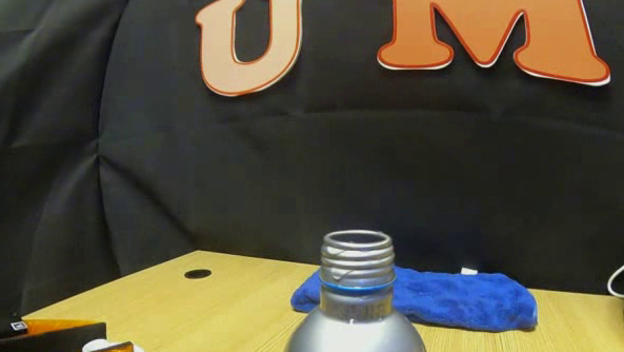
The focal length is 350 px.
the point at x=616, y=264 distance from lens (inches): 12.7
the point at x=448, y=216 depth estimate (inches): 17.3
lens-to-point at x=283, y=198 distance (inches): 22.1
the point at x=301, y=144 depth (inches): 21.2
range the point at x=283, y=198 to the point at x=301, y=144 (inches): 4.2
